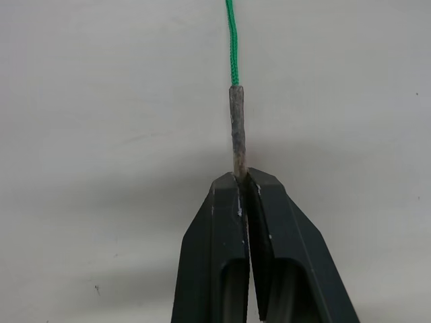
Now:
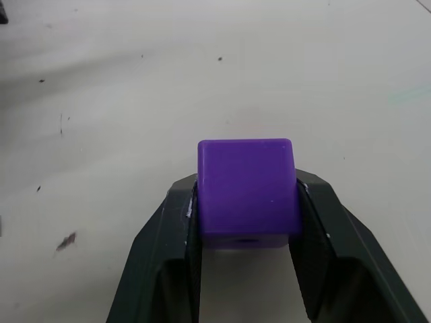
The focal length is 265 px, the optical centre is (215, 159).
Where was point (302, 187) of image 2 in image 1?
on the gripper
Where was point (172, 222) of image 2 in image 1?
on the gripper
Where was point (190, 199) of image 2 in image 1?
on the gripper
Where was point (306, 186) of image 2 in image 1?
on the gripper
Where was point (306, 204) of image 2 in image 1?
on the gripper
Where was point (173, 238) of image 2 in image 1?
on the gripper
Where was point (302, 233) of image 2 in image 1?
on the gripper
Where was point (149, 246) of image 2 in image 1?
on the gripper
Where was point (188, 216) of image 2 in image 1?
on the gripper
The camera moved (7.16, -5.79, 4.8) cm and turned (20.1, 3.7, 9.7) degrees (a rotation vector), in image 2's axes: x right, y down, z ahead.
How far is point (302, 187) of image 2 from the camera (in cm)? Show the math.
Same point in image 1: it moves with the camera, so can't triangulate
Depth by eye ≈ 7.5 cm
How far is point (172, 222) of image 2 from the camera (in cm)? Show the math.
Same point in image 1: it moves with the camera, so can't triangulate
Depth by eye ≈ 6.4 cm
